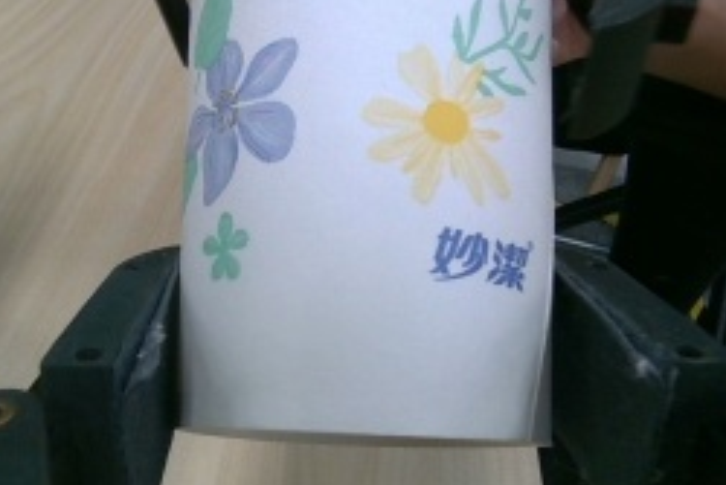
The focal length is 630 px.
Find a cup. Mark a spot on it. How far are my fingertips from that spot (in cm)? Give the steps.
Where the fingertips would meet: pixel (356, 288), depth ≈ 11.2 cm
Cup: pixel (364, 259), depth ≈ 7.3 cm
Forward = object depth - fingertip depth = 7.3 - 11.2 = -3.9 cm
Right of the fingertips ≈ -0.3 cm
Down from the fingertips ≈ -0.6 cm
Total distance = √(forward² + right² + down²) = √((-3.9)² + (-0.3)² + (-0.6)²) = 4.0 cm
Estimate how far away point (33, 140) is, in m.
0.281
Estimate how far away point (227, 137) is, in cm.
8.0
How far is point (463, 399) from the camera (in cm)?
7.4
